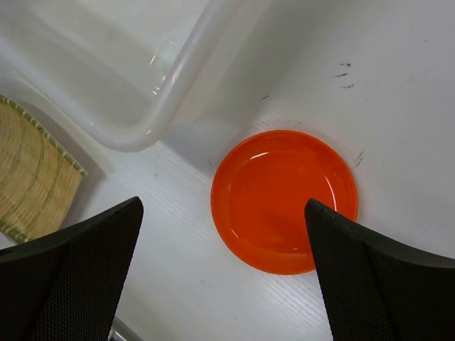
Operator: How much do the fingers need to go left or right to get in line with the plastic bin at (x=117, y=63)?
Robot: 5.6 inches to the left.
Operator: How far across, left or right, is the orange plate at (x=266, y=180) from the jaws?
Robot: 1.6 inches to the right.
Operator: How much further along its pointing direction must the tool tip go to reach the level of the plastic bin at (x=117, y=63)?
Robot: 9.6 inches.
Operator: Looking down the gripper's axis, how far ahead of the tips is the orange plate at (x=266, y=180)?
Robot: 4.1 inches.
